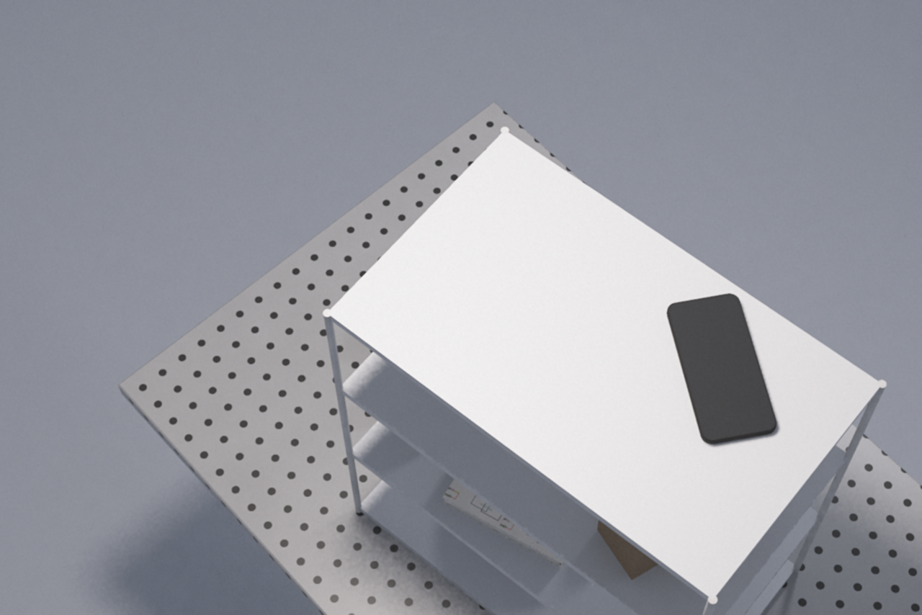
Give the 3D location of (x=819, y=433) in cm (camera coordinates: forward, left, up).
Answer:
(163.1, -33.5, -11.7)

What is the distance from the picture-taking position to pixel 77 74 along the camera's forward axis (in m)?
3.55

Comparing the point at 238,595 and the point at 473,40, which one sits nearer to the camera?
the point at 238,595

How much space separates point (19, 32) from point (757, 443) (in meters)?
2.41

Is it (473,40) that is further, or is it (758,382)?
(473,40)

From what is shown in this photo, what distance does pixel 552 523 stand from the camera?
5.801 ft

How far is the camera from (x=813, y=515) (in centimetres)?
194.7

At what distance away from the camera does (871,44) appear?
11.717ft

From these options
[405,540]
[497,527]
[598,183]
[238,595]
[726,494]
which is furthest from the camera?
[598,183]

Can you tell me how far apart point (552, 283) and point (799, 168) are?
1.83m

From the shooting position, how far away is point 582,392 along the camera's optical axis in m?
1.65

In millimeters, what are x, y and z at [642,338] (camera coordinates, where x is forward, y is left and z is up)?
(1680, -174, -30)

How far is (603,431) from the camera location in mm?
1634

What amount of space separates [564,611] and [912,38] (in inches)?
81.25

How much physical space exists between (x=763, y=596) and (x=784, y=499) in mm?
510

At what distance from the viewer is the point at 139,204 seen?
3402 mm

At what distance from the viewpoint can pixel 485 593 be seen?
2.08 meters
